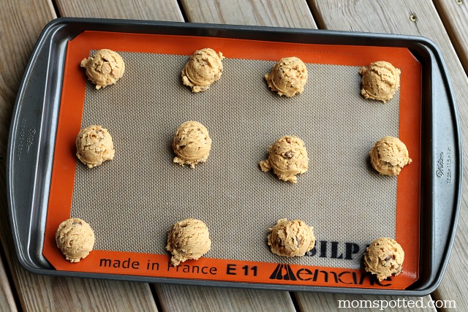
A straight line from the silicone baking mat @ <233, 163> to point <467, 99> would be 9.9 in long.
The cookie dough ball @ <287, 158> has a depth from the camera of 23.6 in.
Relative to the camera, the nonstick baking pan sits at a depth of 23.5 in.
